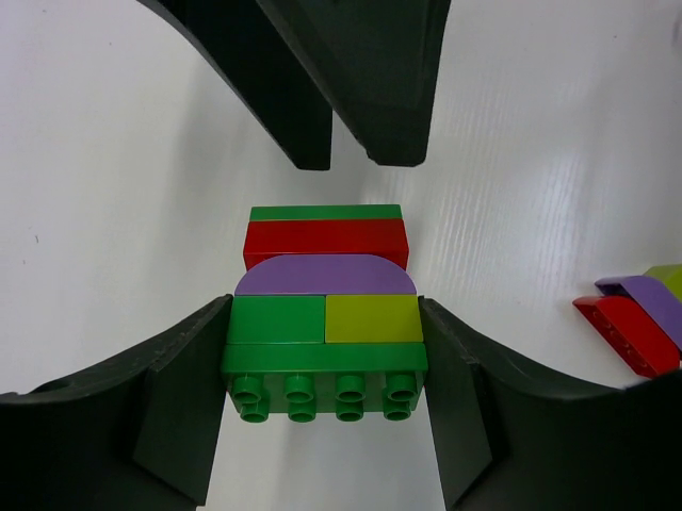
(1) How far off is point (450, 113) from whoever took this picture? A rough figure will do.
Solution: 12 in.
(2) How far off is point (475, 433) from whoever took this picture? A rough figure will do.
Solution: 3 in.
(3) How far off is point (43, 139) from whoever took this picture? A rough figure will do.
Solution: 13 in.
